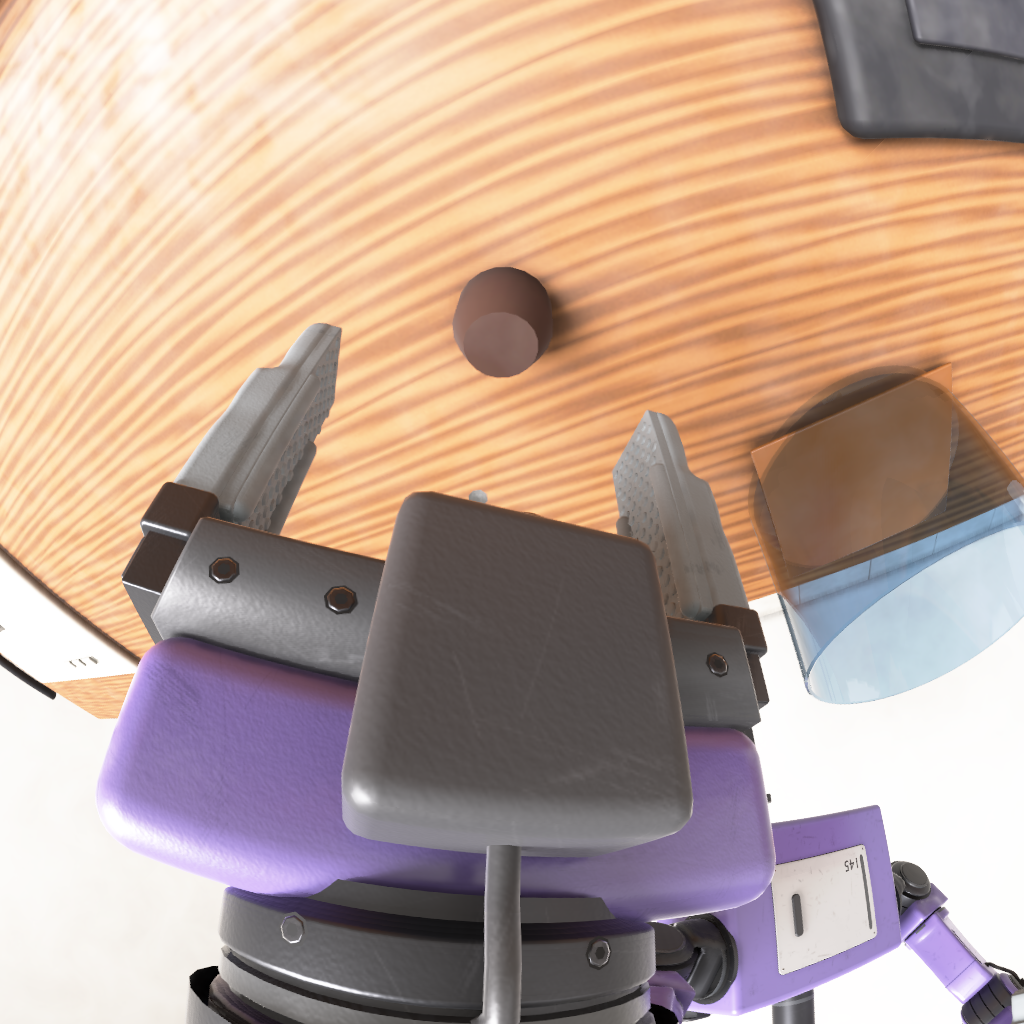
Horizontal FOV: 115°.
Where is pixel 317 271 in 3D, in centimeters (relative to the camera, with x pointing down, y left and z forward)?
(-11.9, 9.6, 22.0)

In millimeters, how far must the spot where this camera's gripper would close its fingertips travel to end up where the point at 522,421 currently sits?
132

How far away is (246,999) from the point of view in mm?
33

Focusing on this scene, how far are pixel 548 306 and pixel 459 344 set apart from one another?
44 mm

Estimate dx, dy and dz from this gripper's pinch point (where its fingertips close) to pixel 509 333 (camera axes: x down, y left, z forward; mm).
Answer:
(-41, -6, 50)

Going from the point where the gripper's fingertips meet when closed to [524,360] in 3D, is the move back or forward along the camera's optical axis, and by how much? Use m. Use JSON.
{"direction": "forward", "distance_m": 0.059}

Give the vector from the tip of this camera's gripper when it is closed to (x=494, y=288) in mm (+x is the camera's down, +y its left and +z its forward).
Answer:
(-61, 0, 49)

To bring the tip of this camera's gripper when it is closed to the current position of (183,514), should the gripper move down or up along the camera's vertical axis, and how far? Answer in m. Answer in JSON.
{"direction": "down", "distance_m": 0.034}

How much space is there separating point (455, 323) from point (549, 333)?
42 mm

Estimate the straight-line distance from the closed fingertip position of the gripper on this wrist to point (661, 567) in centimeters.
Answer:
7.3

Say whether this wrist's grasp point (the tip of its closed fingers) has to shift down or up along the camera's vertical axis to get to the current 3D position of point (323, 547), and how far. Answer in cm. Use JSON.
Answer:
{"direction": "down", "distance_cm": 3.9}

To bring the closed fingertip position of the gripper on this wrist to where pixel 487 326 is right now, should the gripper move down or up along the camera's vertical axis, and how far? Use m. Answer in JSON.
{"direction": "up", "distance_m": 0.043}

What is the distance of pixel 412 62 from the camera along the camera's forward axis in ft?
0.49

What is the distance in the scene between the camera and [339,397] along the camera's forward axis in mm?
275

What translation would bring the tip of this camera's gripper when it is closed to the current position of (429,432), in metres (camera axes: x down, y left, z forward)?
(-0.012, 0.041, 0.137)

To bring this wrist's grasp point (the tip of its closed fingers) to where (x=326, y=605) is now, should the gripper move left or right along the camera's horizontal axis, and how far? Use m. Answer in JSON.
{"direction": "left", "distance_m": 0.018}

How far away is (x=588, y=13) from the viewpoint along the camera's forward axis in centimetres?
13.3

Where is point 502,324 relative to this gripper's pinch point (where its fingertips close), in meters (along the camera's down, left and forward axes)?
(-0.044, -0.004, 0.047)

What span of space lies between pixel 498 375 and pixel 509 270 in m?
0.05

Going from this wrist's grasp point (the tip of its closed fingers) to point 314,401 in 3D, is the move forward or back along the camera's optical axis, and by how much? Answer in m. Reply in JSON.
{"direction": "back", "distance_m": 0.026}
